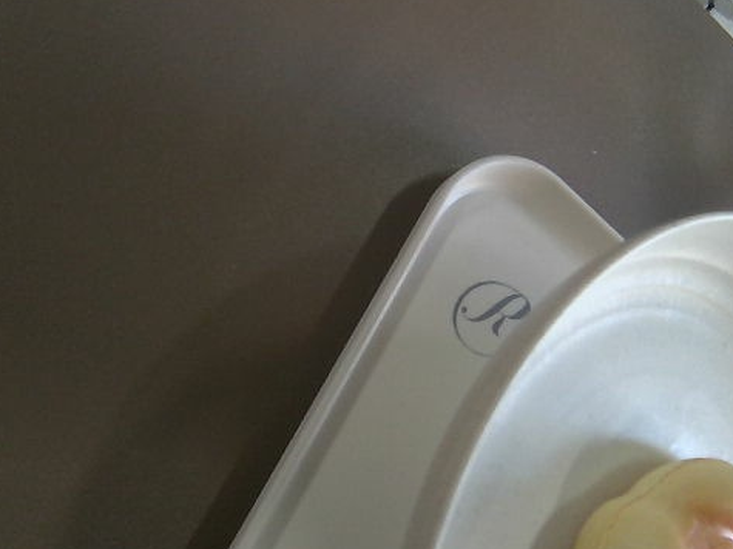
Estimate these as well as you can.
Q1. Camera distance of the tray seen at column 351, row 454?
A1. 8.5 inches

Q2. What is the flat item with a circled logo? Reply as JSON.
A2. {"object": "tray"}

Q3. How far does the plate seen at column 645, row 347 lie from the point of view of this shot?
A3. 8.2 inches

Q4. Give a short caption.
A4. Round white dish over a pale tray

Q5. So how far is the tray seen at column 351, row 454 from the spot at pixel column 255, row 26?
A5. 5.2 inches

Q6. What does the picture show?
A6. A round white dish holding a glossy pale yellow and pinkish item partly covers an off-white tray with a circled letter R, on a plain brownish-grey surface.

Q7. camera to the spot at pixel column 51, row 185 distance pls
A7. 7.3 inches

